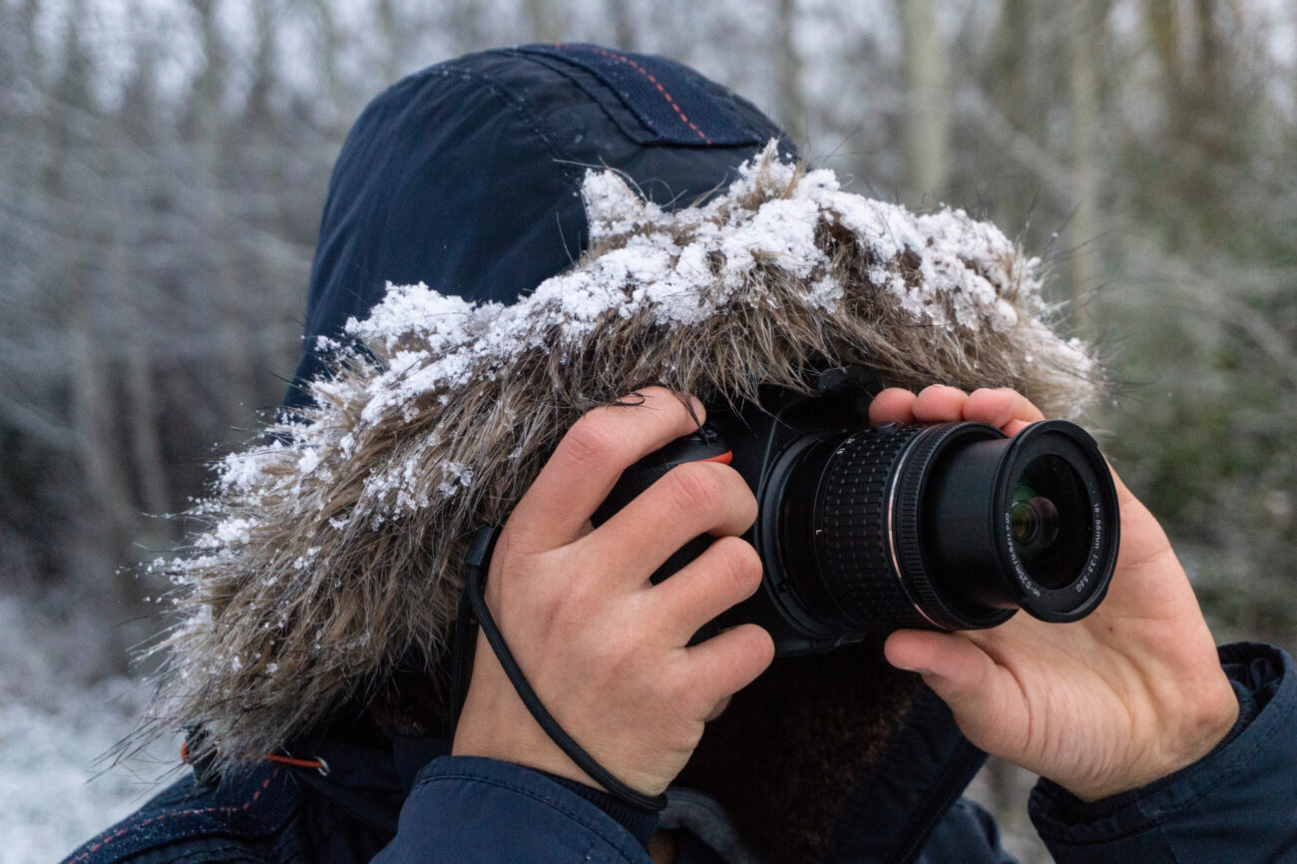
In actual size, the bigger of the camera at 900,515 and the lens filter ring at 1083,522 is the camera.
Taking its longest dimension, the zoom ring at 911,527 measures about 62 mm.
